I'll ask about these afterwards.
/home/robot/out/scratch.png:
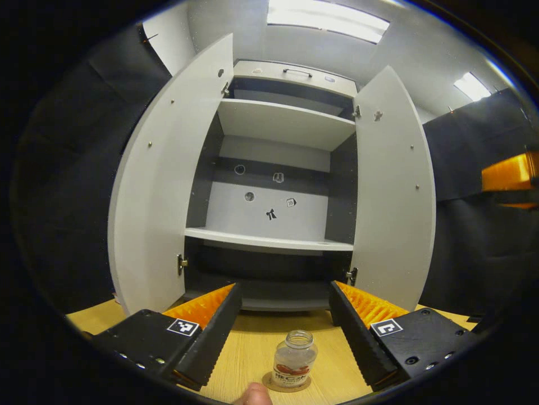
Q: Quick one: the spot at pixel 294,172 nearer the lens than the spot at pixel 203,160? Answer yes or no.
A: No
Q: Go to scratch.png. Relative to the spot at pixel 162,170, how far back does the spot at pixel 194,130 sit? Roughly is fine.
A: About 9cm
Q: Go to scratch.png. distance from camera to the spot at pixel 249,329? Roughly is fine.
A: About 41cm
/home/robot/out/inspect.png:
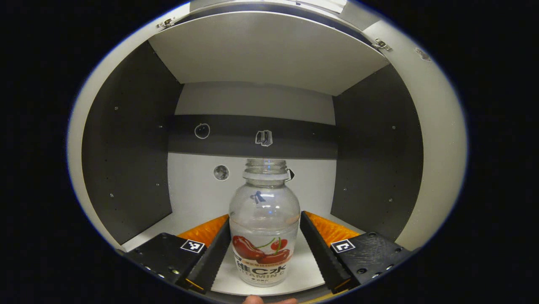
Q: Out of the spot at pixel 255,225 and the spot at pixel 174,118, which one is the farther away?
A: The spot at pixel 174,118
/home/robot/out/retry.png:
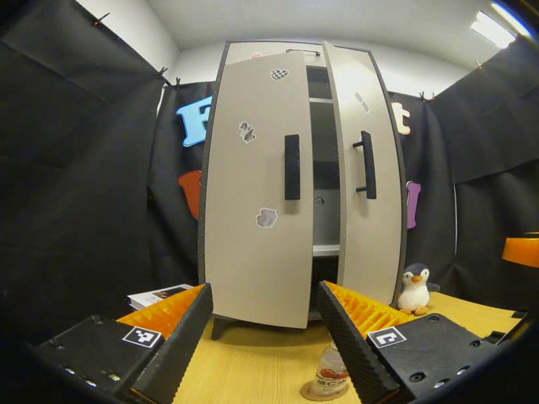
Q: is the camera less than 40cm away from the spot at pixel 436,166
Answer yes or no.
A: No
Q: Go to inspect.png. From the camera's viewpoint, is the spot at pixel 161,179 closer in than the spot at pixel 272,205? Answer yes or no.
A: No
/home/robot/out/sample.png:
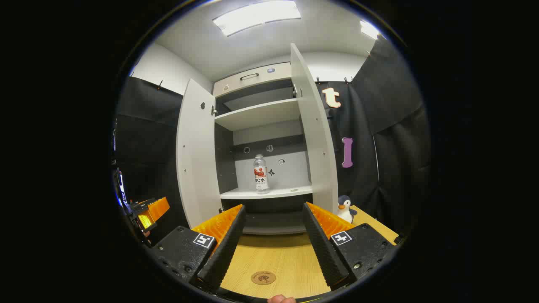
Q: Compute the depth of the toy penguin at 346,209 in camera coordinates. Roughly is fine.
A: About 51cm
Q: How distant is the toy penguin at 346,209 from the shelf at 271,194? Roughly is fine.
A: About 39cm
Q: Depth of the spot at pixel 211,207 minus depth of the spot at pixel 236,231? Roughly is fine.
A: About 40cm
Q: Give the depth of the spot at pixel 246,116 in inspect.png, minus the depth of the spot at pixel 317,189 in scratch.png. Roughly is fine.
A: -41cm
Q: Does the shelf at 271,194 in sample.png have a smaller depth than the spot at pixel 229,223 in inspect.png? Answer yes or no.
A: No
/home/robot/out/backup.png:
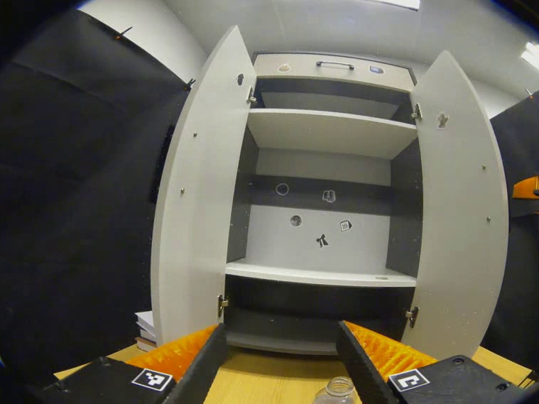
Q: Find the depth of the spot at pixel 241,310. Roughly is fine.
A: About 63cm
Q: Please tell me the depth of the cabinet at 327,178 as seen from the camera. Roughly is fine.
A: About 73cm
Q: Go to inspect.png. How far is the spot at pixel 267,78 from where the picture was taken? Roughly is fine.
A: About 29cm
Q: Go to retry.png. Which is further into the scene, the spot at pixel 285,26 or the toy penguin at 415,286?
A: The spot at pixel 285,26
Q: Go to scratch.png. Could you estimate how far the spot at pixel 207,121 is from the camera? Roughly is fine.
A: About 40cm
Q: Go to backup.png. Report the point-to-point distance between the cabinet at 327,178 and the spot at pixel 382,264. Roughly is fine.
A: About 37cm
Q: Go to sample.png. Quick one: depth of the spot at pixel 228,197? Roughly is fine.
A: About 57cm
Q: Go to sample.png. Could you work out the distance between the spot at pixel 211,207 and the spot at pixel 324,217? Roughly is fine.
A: About 54cm
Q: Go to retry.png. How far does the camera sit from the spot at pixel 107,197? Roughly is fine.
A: About 73cm
